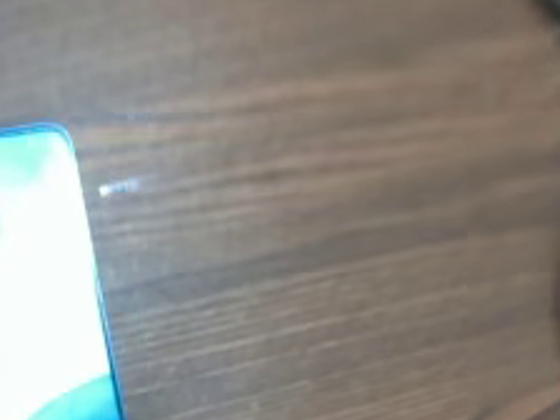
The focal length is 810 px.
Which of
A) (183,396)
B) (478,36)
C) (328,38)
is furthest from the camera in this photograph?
(478,36)

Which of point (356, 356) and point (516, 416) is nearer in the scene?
point (356, 356)

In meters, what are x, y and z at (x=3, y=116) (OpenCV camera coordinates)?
(-0.112, -0.038, 0.317)

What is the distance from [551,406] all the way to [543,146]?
0.123 metres

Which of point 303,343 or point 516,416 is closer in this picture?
point 303,343

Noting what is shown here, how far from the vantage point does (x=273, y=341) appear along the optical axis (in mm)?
347

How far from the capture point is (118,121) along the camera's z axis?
33.6cm

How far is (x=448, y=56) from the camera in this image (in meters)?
0.402

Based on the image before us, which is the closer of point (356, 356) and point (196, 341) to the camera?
point (196, 341)

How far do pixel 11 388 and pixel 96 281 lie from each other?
2.09 inches

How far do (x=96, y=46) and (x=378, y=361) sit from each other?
182mm

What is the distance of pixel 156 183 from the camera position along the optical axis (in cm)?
33.8

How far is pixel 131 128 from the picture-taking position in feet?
1.107

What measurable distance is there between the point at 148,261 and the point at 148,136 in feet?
0.173

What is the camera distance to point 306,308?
0.355 m

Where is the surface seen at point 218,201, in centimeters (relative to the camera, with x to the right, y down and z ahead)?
(-2.7, -0.4, 34.7)

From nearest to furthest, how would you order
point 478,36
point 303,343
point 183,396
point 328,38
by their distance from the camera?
point 183,396
point 303,343
point 328,38
point 478,36

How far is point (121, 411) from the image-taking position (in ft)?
1.018

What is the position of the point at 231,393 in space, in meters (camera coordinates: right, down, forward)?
(-0.021, 0.077, 0.337)

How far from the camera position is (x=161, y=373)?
0.326 m

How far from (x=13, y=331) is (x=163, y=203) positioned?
82mm

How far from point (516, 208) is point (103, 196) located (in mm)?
196

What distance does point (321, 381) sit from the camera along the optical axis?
1.159 feet
